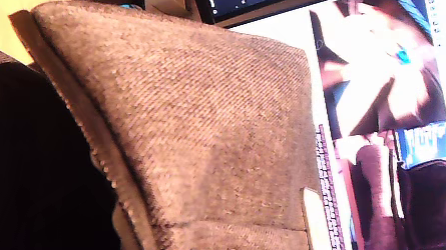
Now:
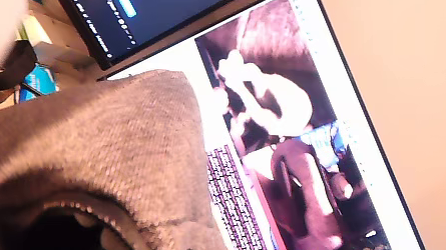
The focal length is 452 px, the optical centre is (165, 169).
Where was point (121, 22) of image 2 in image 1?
out of view
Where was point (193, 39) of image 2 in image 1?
[308, 9]
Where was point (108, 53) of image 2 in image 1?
[214, 9]
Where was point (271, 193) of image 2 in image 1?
[359, 181]
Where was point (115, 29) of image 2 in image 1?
out of view
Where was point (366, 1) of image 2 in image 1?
out of view
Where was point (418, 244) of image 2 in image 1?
out of view
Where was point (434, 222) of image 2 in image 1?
out of view
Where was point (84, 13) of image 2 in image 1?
out of view
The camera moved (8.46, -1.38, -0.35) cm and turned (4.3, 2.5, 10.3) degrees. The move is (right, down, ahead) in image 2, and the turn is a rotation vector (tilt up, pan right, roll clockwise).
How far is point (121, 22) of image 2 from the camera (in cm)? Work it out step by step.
Match in image 1: out of view, so can't triangulate
Depth by eye ≈ 62.2 cm
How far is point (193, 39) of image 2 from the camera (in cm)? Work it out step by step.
Match in image 1: (308, 9)
Lens distortion: small
Corrected for the turn = (308, 9) rotated by (-4.3, -2.5, -10.3) degrees = (257, 27)
Parallax in x = 257 - 193 = 64 px
Pixels from centre = 257 - 165 = 92 px
Depth = (focal length * move right - pixels from centre * move ahead) / parallax = (452 * 8.46 - 92 * (-0.35)) / 64 = (3823.92 - (-32.2)) / 64 = 3856.12 / 64 = 60.3 cm
